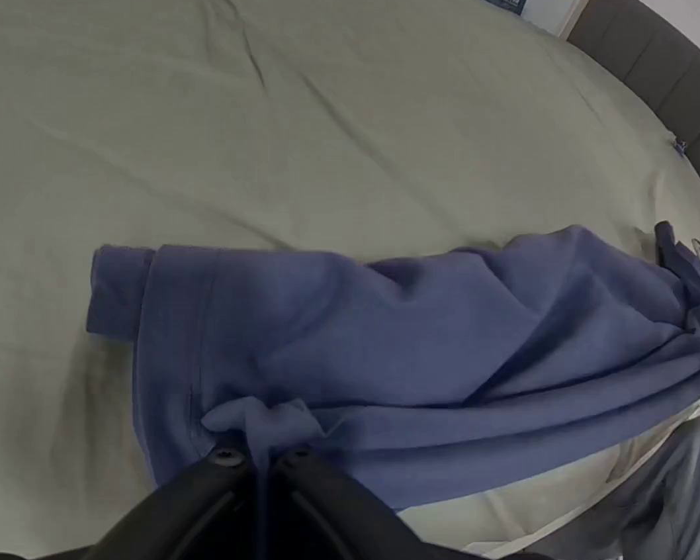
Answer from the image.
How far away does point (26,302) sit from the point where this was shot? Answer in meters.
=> about 0.113 m
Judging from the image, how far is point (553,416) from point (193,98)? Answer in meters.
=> about 0.266 m
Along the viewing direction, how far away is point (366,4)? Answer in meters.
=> about 0.421 m
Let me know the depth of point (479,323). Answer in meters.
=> about 0.153 m
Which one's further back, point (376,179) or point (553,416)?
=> point (376,179)
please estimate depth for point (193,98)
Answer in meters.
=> about 0.207 m
